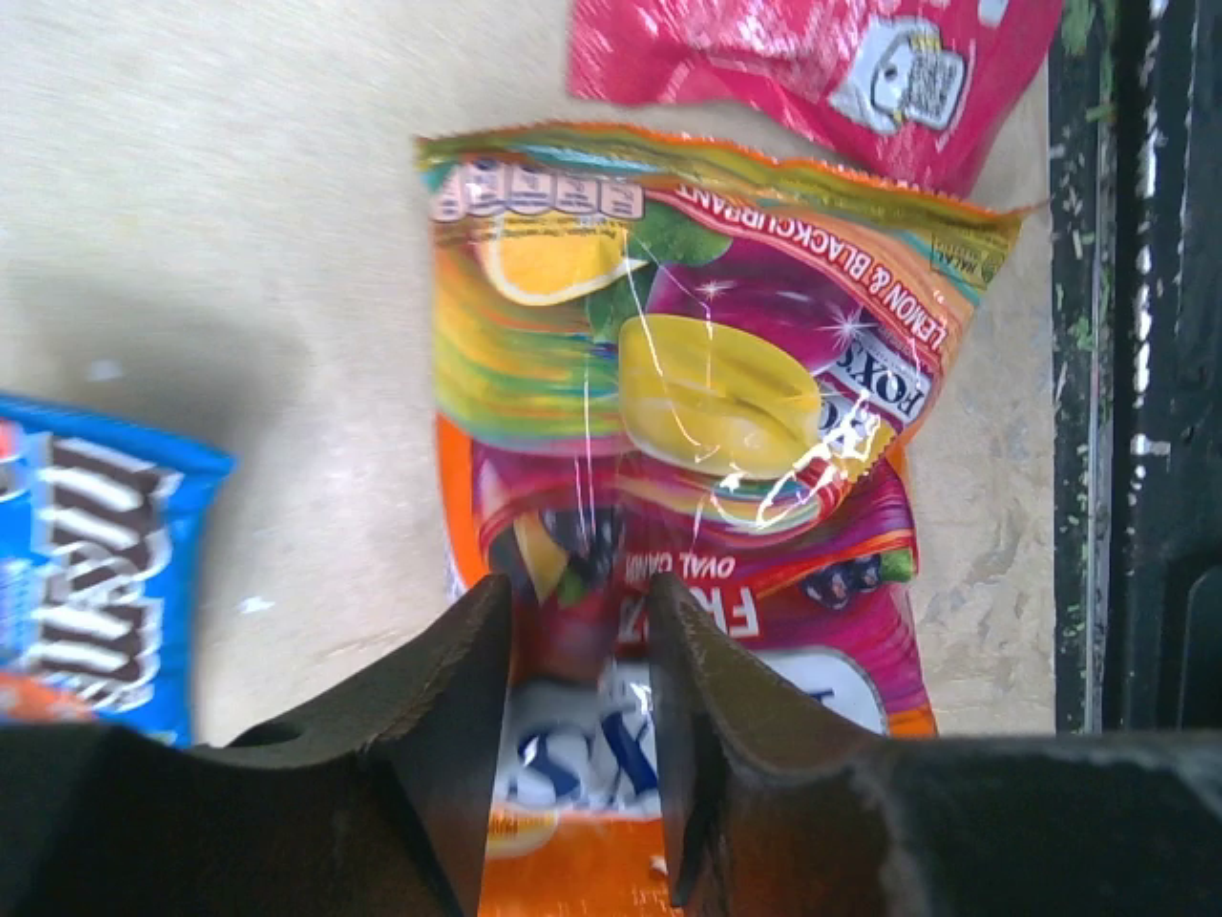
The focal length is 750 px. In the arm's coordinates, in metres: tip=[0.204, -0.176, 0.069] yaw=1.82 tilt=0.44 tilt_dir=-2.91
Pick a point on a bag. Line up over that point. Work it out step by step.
Bag: pixel (697, 339)
Spot straight below the gripper: (580, 570)
Error right in the image: about 0.024 m
Error up in the image: about 0.045 m
Image right, in the arm's axes = (cos(yaw), sin(yaw)) = (cos(1.82), sin(1.82)) = (-0.247, 0.969)
Image up, in the arm's axes = (-sin(yaw), cos(yaw)) = (-0.969, -0.247)
Move = error right * image right + error up * image up = 0.024 * (-0.247, 0.969) + 0.045 * (-0.969, -0.247) = (-0.050, 0.012) m
Goal = tip + move = (0.204, -0.176) + (-0.050, 0.012) = (0.154, -0.164) m
Distance to move = sqrt((-0.050)^2 + 0.012^2) = 0.051 m
Lined up before the move (within 0.02 m)? 0.051 >= 0.02, so no
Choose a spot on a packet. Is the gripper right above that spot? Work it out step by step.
Packet: pixel (902, 85)
Spot straight below the gripper: (580, 570)
Error right in the image: about 0.067 m
Error up in the image: about 0.094 m
Image right, in the arm's axes = (cos(yaw), sin(yaw)) = (cos(1.82), sin(1.82)) = (-0.247, 0.969)
Image up, in the arm's axes = (-sin(yaw), cos(yaw)) = (-0.969, -0.247)
Move = error right * image right + error up * image up = 0.067 * (-0.247, 0.969) + 0.094 * (-0.969, -0.247) = (-0.108, 0.042) m
Goal = tip + move = (0.204, -0.176) + (-0.108, 0.042) = (0.096, -0.134) m
Distance to move = sqrt((-0.108)^2 + 0.042^2) = 0.116 m
Lined up (within 0.02 m)? 0.116 >= 0.02, so no
